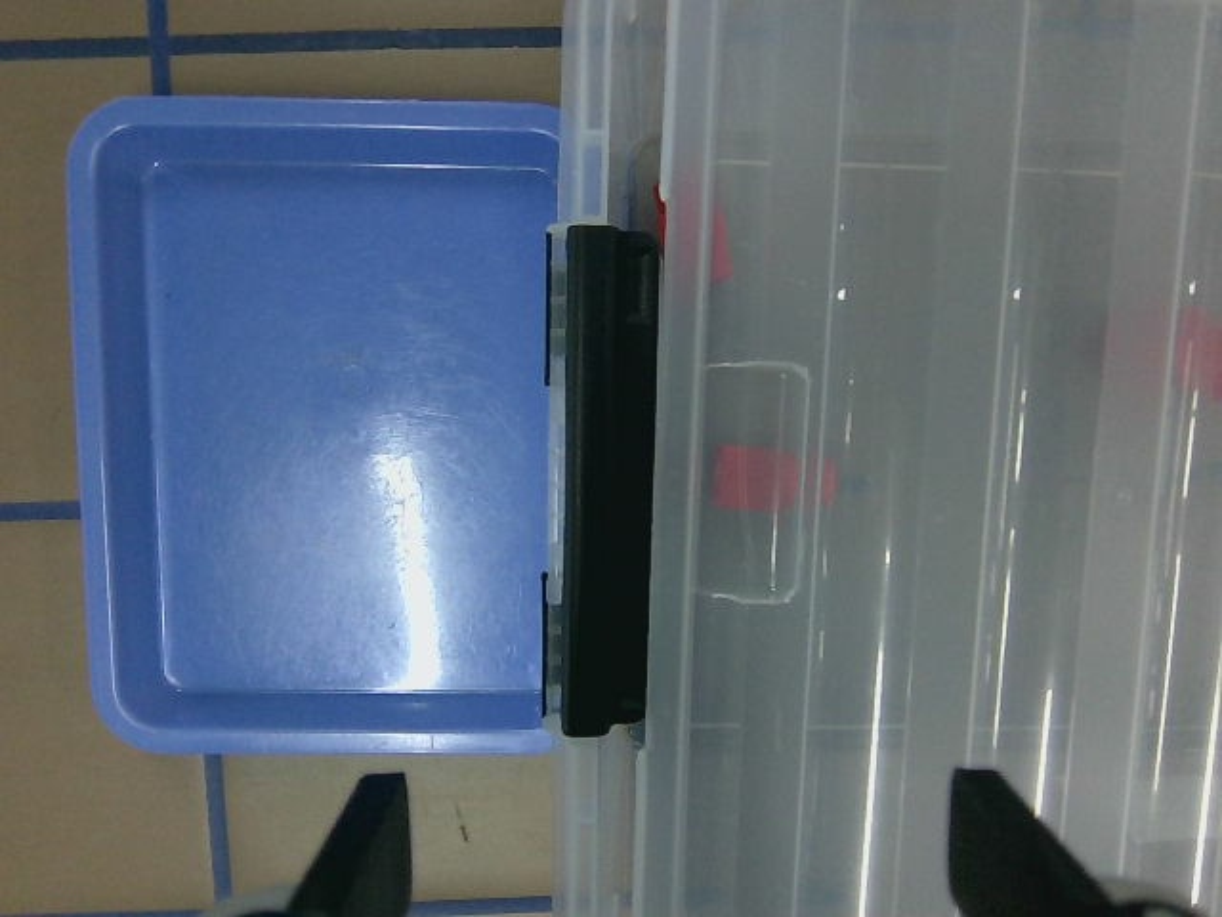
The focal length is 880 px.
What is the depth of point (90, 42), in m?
0.45
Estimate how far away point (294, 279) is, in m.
0.46
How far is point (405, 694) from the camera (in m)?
0.49
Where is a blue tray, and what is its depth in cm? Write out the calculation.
Position in the image: (308, 277)
Edges: (313, 102), (313, 749)
Size in the image = 749 - 102 = 647 px
Actual size ~ 33.0 cm
Distance from the camera = focal length * actual size / size in the image = 880 * 33.0 / 647 = 44.9 cm
